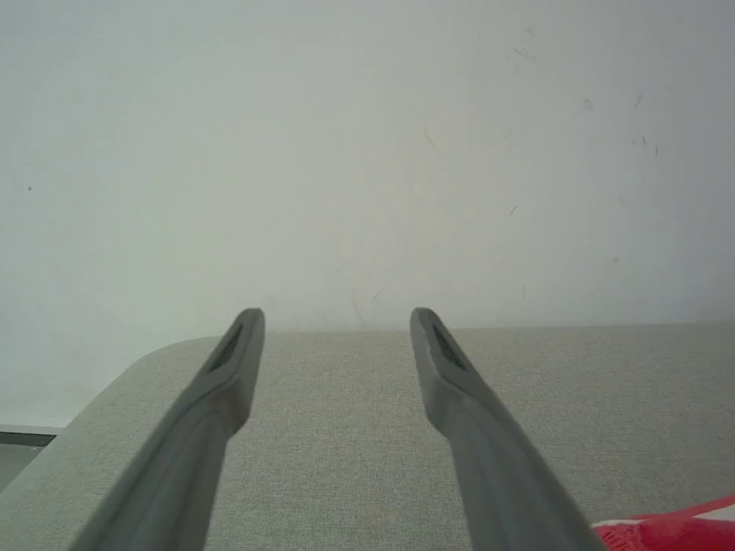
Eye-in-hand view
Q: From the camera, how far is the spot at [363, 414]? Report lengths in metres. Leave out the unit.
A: 0.329
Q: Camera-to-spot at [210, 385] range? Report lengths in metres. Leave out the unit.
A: 0.076
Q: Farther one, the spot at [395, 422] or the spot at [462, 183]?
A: spot at [462, 183]
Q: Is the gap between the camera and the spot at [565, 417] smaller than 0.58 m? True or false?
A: True
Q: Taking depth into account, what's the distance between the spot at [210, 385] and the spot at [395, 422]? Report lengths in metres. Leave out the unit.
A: 0.268
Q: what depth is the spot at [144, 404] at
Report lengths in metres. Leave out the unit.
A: 0.382
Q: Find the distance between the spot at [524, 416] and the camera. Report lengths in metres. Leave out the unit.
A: 0.310
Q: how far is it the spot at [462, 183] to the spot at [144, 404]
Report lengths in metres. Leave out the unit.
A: 0.490
